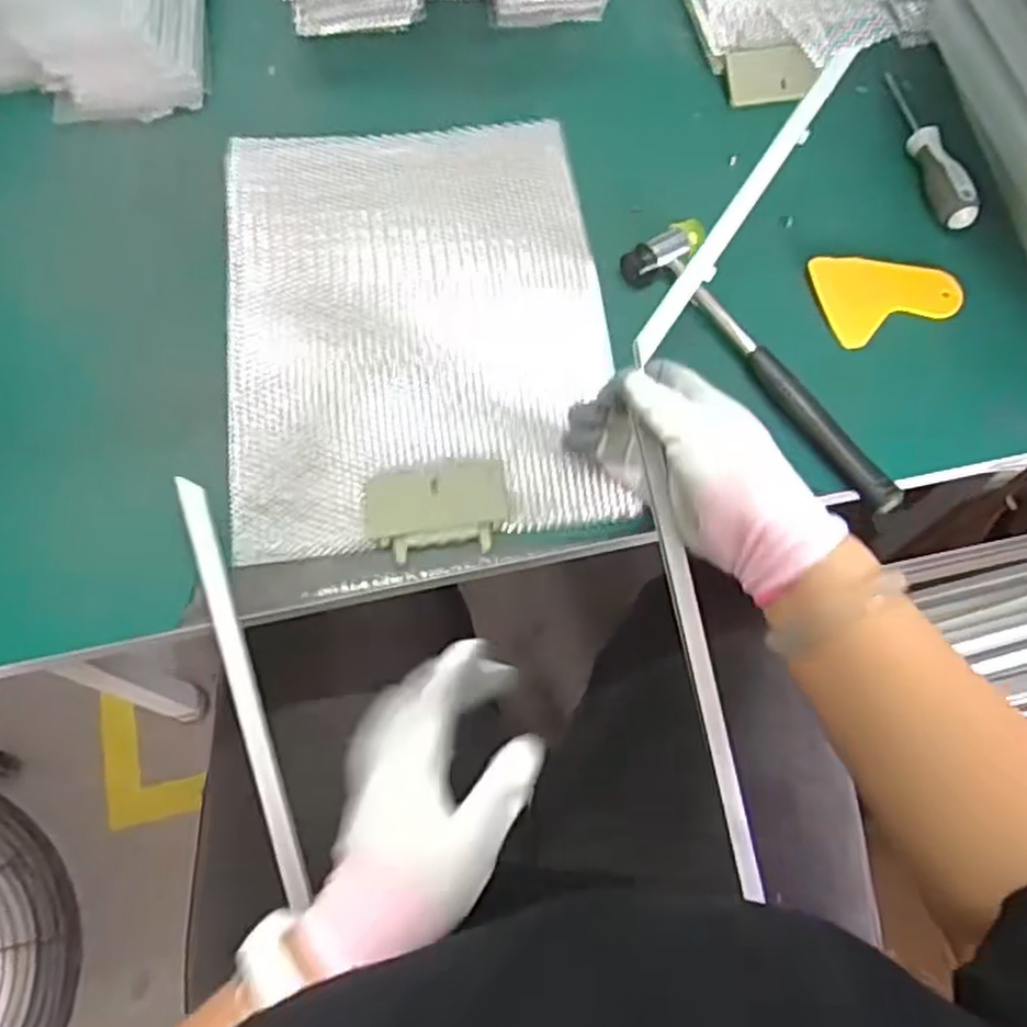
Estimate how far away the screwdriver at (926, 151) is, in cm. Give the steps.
Edge pixels: (887, 72), (966, 229)
Physical span across the view ~ 13.3 cm
Span in the image = sqrt((966 - 887)**2 + (229 - 72)**2) = 176 px
Focal length ~ 810 px
Depth = focal length * physical span / span in the image = 810 * 13.3 / 176 = 61.2 cm
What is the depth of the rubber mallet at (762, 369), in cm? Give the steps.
Edge pixels: (634, 246), (902, 495)
Physical span across the view ~ 24.5 cm
Span in the image = sqrt((902 - 634)**2 + (495 - 246)**2) = 366 px
Depth = focal length * physical span / span in the image = 810 * 24.5 / 366 = 54.2 cm
